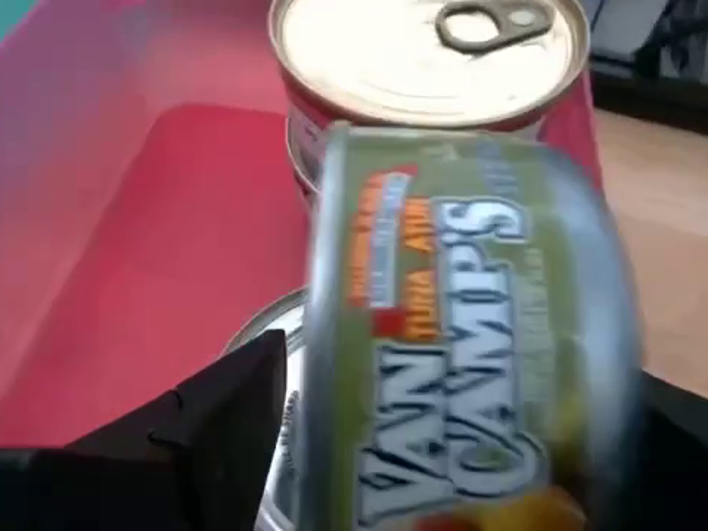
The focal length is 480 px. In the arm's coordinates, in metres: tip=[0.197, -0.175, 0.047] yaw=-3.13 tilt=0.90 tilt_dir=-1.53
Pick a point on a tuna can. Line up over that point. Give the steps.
Tuna can: at (468, 325)
Spot straight below the gripper: (407, 348)
Offset right in the picture: about 0.006 m
Offset up in the picture: about -0.014 m, ignoring height (the point only appears above the landing spot because of the viewpoint)
Picture right, in the arm's axes = (cos(yaw), sin(yaw)) = (cos(-3.13), sin(-3.13)) = (-1.000, -0.012)
Picture up, in the arm's axes = (-sin(yaw), cos(yaw)) = (0.012, -1.000)
Move = offset right * picture right + offset up * picture up = 0.006 * (-1.000, -0.012) + (-0.014) * (0.012, -1.000) = (-0.006, 0.014) m
Target = tip + move = (0.197, -0.175) + (-0.006, 0.014) = (0.191, -0.161) m
Distance to move = sqrt((-0.006)^2 + 0.014^2) = 0.015 m
Lined up before moving (within 0.02 m)? 0.015 < 0.02, so yes
